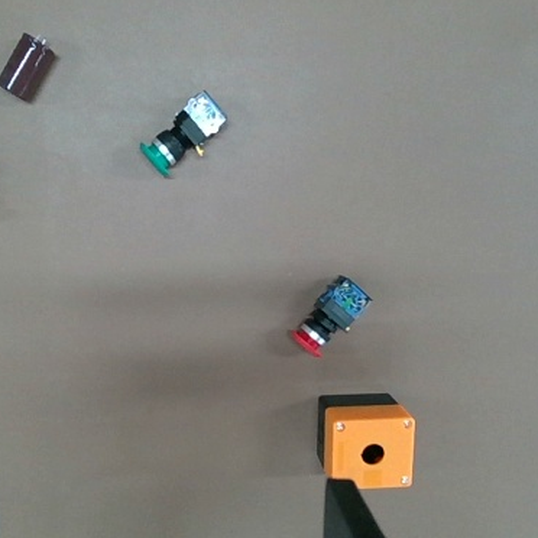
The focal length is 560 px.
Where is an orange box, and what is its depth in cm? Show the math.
Pixel: (366, 434)
Edge pixels: (318, 441), (414, 441)
Span in pixels = 414 - 318 = 96 px
Physical span ≈ 8.9 cm
Distance from the camera = focal length · physical span / span in pixels = 560 · 8.9 / 96 = 51.9 cm
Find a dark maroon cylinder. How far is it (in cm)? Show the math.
Pixel: (32, 58)
Edge pixels: (13, 93), (42, 39)
Span in pixels = √((42 - 13)² + (93 - 39)²) = 61 px
Physical span ≈ 5.3 cm
Distance from the camera = focal length · physical span / span in pixels = 560 · 5.3 / 61 = 48.7 cm
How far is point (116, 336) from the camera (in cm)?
56.2
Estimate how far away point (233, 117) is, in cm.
52.4
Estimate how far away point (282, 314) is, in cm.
56.2
